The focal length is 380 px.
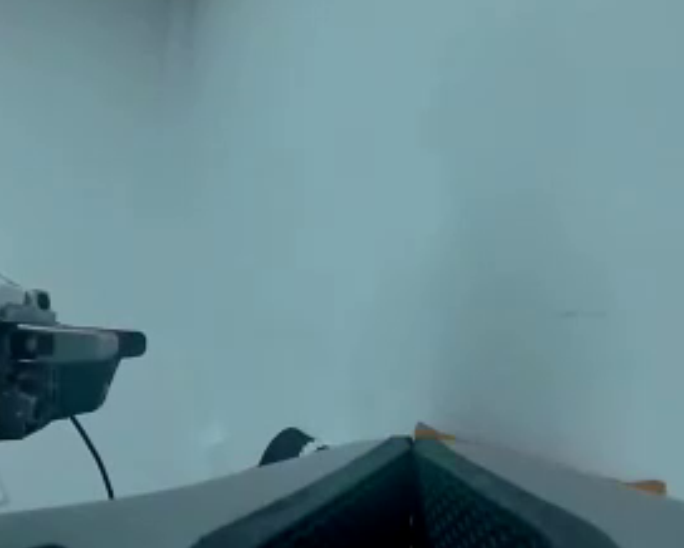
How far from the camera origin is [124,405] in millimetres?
1398

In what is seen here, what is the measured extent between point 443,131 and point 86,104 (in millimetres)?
1511

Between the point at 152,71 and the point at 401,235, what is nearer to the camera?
the point at 401,235

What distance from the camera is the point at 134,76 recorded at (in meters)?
1.446

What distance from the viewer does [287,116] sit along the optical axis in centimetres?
83.6

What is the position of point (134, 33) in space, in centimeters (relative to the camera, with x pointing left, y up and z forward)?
(93.4, 101.2, 143.2)

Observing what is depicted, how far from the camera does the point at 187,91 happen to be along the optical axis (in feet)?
4.573

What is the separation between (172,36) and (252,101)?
0.924 m

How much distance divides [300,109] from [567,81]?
0.571 m

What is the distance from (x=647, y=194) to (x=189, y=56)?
163.8 cm

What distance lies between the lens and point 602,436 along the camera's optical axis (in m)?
0.368

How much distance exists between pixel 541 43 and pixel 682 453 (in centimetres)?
52.5

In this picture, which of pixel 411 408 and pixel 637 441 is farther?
pixel 411 408

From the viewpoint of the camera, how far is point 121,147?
1.429 metres

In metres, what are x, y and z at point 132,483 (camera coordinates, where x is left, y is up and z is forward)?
(0.868, -0.829, 1.379)

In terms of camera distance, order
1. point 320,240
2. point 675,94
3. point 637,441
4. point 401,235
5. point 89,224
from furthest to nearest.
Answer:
point 89,224 > point 320,240 > point 401,235 > point 637,441 > point 675,94

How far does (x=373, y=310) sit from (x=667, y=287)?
457 millimetres

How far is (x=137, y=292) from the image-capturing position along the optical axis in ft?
4.759

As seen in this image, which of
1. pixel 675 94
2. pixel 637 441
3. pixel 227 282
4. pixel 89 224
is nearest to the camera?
pixel 675 94

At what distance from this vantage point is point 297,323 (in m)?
0.851

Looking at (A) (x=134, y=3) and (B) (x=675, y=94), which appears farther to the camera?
(A) (x=134, y=3)

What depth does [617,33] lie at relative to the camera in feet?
1.035

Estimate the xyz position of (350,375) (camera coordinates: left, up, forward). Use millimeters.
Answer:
(-14, -197, 725)
